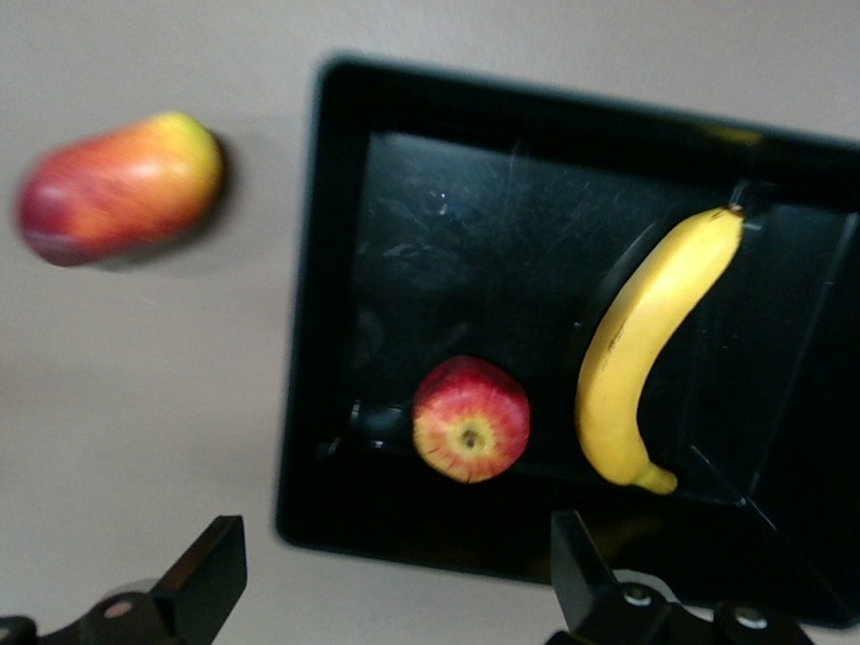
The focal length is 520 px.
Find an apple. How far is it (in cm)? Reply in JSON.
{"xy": [468, 419], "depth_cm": 29.2}
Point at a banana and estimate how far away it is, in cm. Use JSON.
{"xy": [642, 348], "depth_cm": 30.5}
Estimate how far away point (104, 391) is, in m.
0.362
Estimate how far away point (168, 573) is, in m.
0.117
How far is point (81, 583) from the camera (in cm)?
40.9
